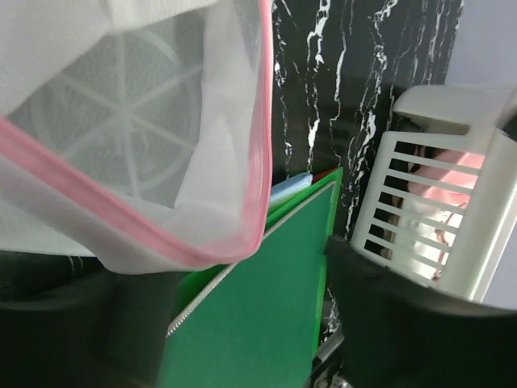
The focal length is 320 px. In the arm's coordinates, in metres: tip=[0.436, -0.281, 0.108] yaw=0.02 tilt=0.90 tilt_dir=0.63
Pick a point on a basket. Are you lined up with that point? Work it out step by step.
Basket: at (420, 203)
Spot straight below the gripper: (156, 187)
Gap right in the image ≈ 0.287 m
Gap up in the image ≈ -0.075 m
Image right, in the arm's axes = (cos(yaw), sin(yaw)) = (cos(0.02), sin(0.02)) = (1.000, 0.020)
Image up, in the arm's axes = (-sin(yaw), cos(yaw)) = (-0.020, 1.000)
Move = gap right * image right + gap up * image up = 0.287 * (1.000, 0.020) + (-0.075) * (-0.020, 1.000) = (0.288, -0.069) m
Target = tip + move = (0.436, -0.281) + (0.288, -0.069) = (0.724, -0.350) m
Length of the move = sqrt(0.288^2 + (-0.069)^2) = 0.296 m
Lined up (within 0.02 m)? 0.296 >= 0.02, so no
